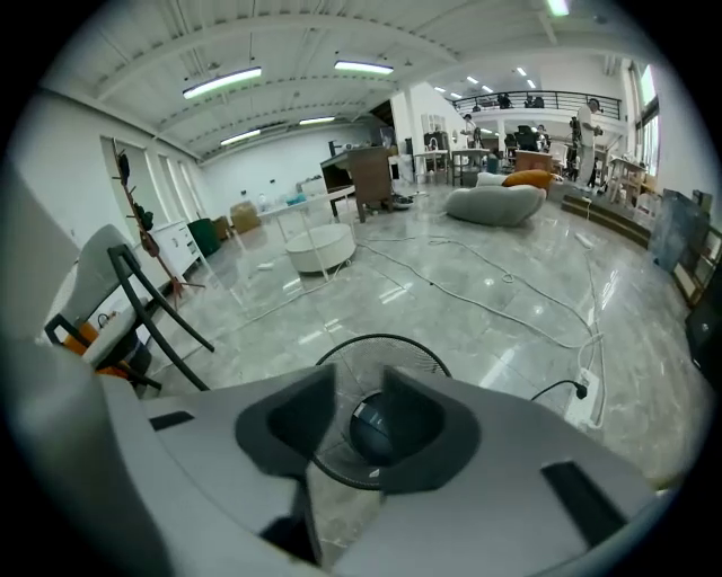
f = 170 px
### What's the z-distance of the bin at (x=339, y=355) from the camera? In mm, please.
300 millimeters

### What distance separates the spot at pixel (x=203, y=251) from the camera? In mm, please.
2418 millimeters

### dist the bin at (x=339, y=355) to the spot at pixel (x=373, y=303)? In mm, please.
463 millimeters

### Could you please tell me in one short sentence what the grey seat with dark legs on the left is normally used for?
It is a chair, normally used for a person to sit on.

### How far is the spot at pixel (x=373, y=303) from where the picture was taken? In mm, please.
751 millimeters

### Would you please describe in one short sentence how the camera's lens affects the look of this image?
The wide fisheye lens bends straight lines and leaves dark, rounded corners around the view.

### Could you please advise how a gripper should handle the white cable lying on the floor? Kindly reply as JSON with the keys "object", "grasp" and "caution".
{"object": "white cable", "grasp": "pinch it gently across its width and lift slowly", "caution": "avoid pulling hard, as it may be plugged in or snag on furniture"}

